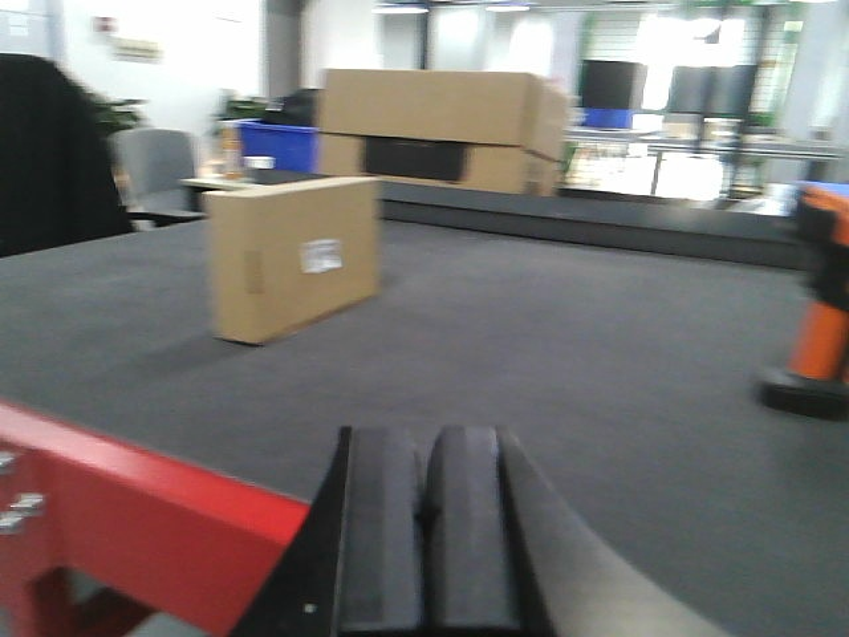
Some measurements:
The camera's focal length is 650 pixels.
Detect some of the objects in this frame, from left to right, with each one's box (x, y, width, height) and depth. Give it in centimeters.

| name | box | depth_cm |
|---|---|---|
| large brown cardboard box | [203, 178, 176, 166] | 63.7 |
| large brown cardboard box | [318, 69, 250, 125] | 125.2 |
| orange and black post | [761, 184, 88, 234] | 52.7 |

